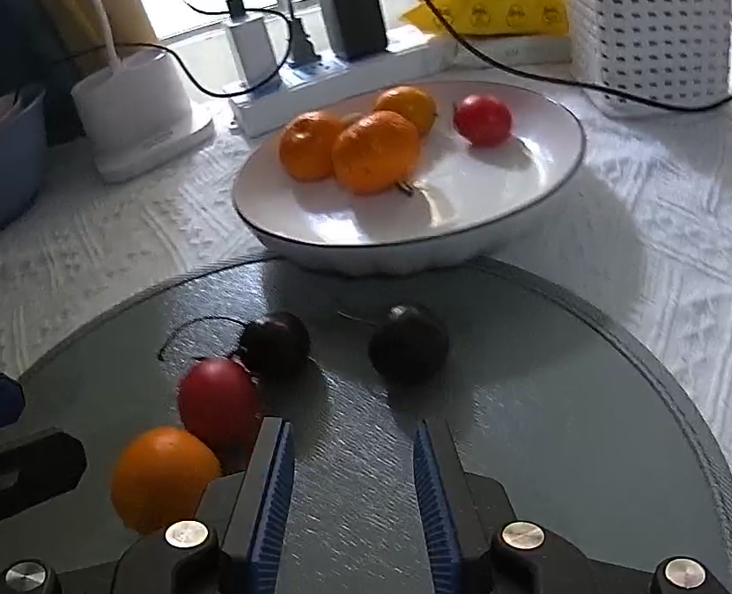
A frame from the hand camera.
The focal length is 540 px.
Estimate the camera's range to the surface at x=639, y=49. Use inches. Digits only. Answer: 11
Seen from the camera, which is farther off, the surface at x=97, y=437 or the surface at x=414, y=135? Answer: surface at x=414, y=135
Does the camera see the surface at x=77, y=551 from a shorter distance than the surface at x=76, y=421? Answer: Yes.
